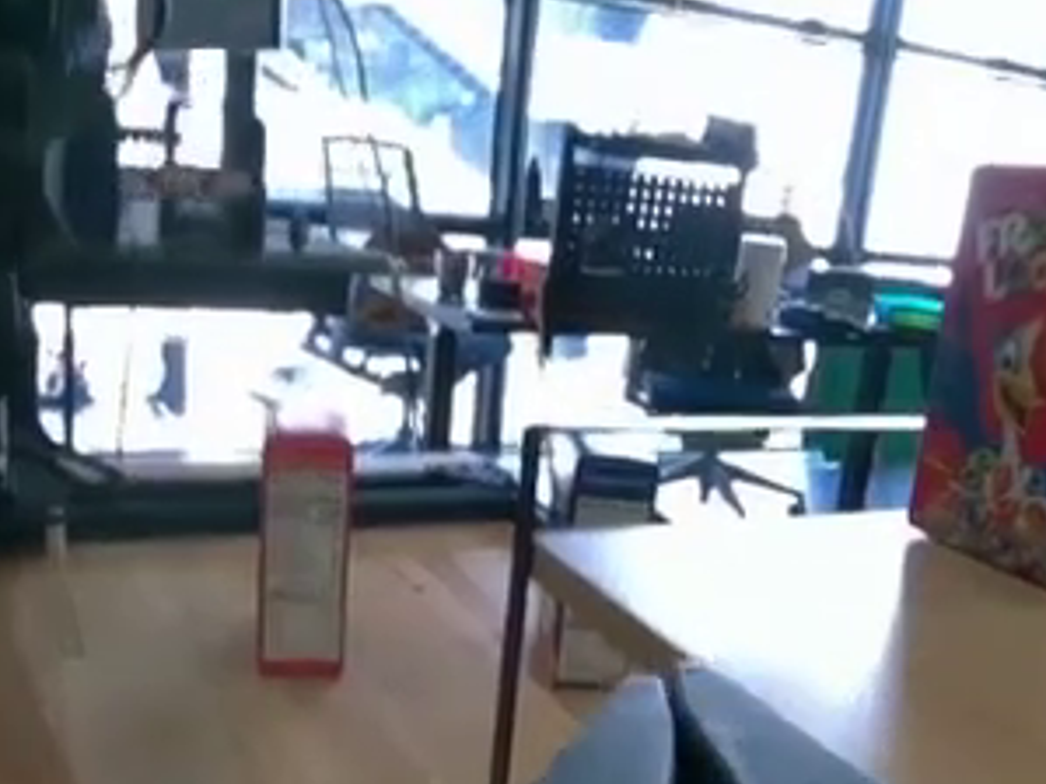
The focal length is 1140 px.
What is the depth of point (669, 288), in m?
2.86
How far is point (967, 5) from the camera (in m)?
4.43
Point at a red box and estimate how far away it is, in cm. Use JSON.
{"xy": [309, 442], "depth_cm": 54.0}
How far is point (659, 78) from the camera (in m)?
4.15
